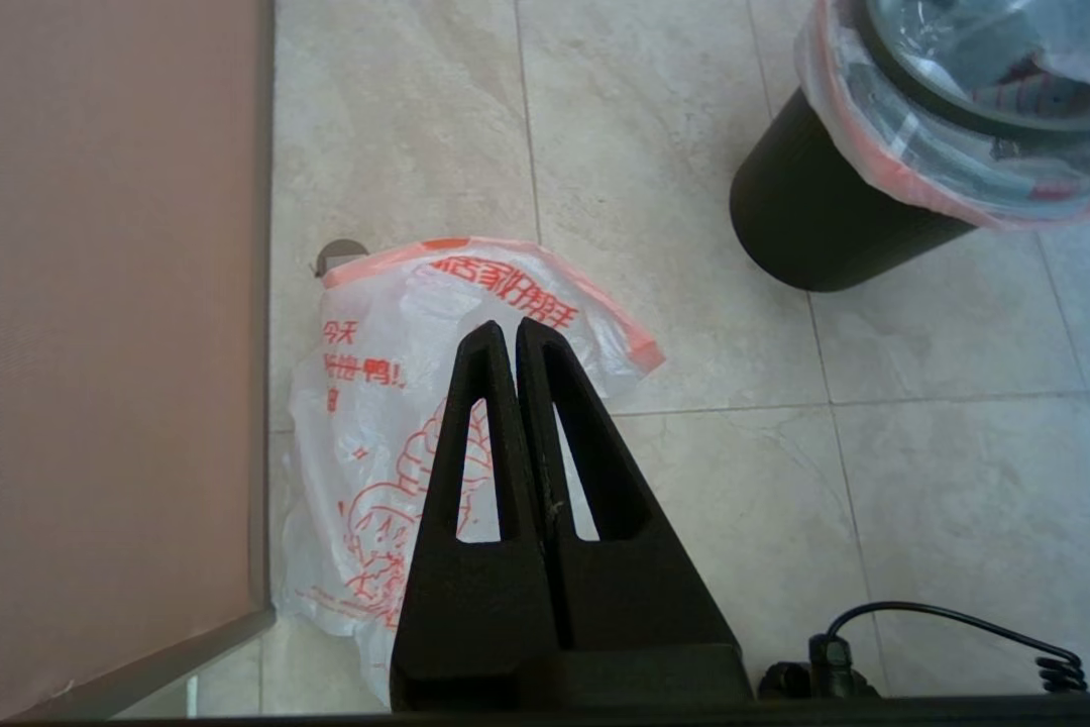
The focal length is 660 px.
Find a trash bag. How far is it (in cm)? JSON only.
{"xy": [418, 294], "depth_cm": 49.9}
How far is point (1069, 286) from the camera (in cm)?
76.9
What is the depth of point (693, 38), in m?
0.835
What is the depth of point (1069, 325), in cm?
75.6
